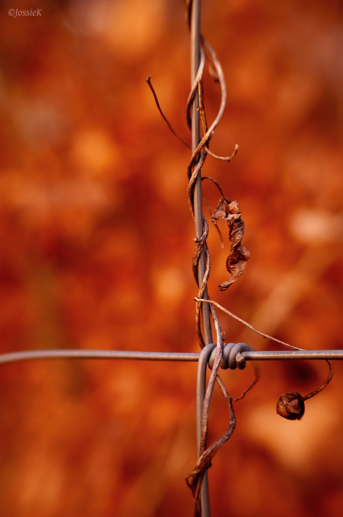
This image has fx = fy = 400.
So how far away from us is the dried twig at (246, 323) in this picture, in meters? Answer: I'd say 0.106 meters.
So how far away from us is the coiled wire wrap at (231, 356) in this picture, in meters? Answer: I'd say 0.101 meters.
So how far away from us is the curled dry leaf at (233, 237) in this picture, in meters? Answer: I'd say 0.114 meters.
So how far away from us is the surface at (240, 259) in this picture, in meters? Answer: I'd say 0.115 meters.
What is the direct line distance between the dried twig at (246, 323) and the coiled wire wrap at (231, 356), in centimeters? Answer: roughly 1.0 centimeters
